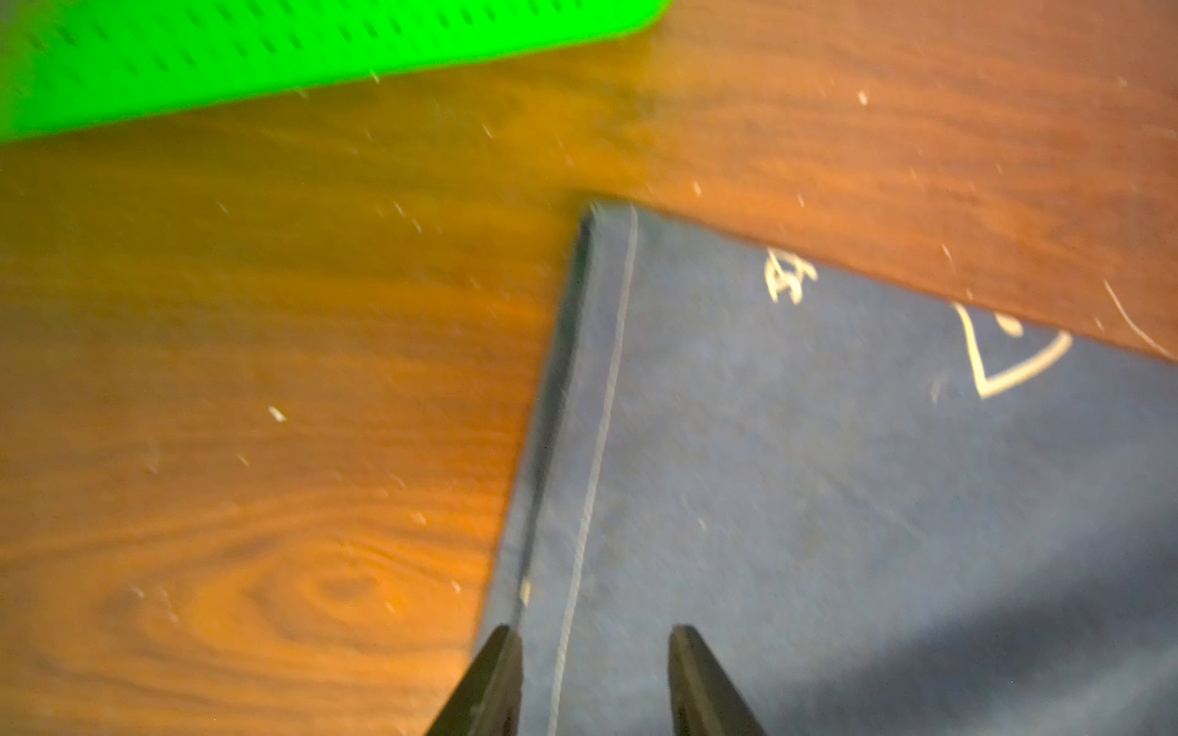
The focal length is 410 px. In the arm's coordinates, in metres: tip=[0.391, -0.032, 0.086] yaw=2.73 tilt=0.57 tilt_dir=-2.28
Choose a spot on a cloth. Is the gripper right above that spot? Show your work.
Cloth: pixel (832, 466)
Where the gripper would land: (557, 527)
Error right in the image ≈ 0.118 m
Error up in the image ≈ 0.020 m
Image right, in the arm's axes = (cos(yaw), sin(yaw)) = (cos(2.73), sin(2.73)) = (-0.916, 0.400)
Image up, in the arm's axes = (-sin(yaw), cos(yaw)) = (-0.400, -0.916)
Move = error right * image right + error up * image up = 0.118 * (-0.916, 0.400) + 0.020 * (-0.400, -0.916) = (-0.116, 0.029) m
New position = tip + move = (0.391, -0.032) + (-0.116, 0.029) = (0.275, -0.003) m
Distance to move = sqrt((-0.116)^2 + 0.029^2) = 0.120 m
Lined up (within 0.02 m)? 0.120 >= 0.02, so no
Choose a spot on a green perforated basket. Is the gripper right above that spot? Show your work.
Green perforated basket: pixel (132, 62)
Where the gripper would land: (557, 527)
Error right in the image ≈ -0.135 m
Error up in the image ≈ 0.145 m
Image right, in the arm's axes = (cos(yaw), sin(yaw)) = (cos(2.73), sin(2.73)) = (-0.916, 0.400)
Image up, in the arm's axes = (-sin(yaw), cos(yaw)) = (-0.400, -0.916)
Move = error right * image right + error up * image up = -0.135 * (-0.916, 0.400) + 0.145 * (-0.400, -0.916) = (0.066, -0.187) m
New position = tip + move = (0.391, -0.032) + (0.066, -0.187) = (0.457, -0.219) m
Distance to move = sqrt(0.066^2 + (-0.187)^2) = 0.198 m
Lined up (within 0.02 m)? 0.198 >= 0.02, so no
